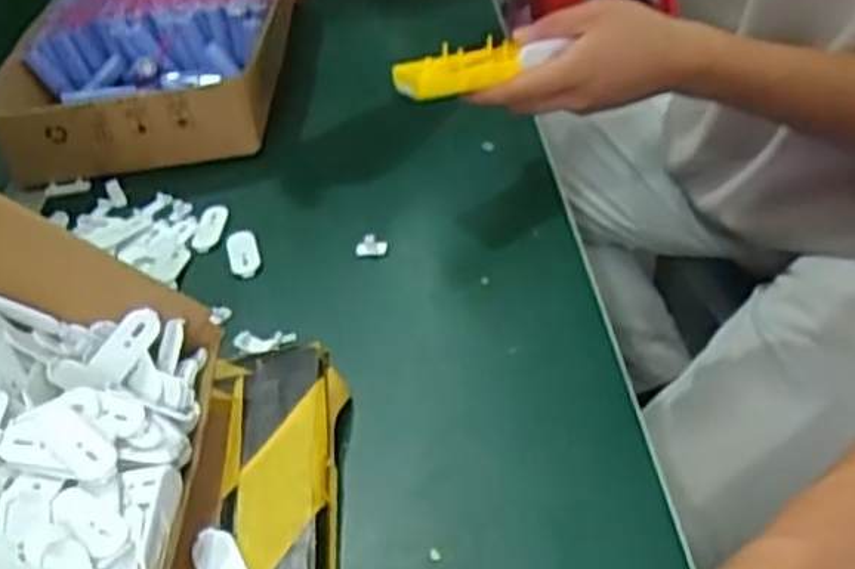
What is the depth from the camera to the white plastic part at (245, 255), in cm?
63.8
